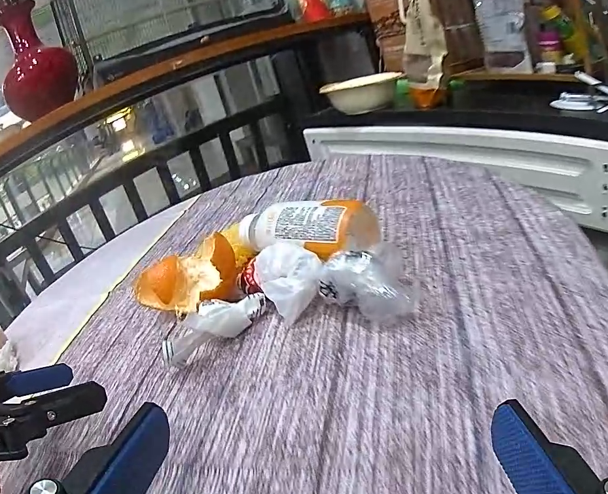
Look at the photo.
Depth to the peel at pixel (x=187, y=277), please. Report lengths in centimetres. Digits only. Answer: 36
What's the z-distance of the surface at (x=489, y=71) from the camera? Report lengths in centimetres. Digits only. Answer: 74
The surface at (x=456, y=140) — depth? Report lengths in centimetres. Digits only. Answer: 67
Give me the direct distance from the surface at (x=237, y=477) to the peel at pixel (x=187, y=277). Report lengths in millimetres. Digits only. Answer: 201
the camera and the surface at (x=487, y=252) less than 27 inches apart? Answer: yes
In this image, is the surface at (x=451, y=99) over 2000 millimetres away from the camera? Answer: no
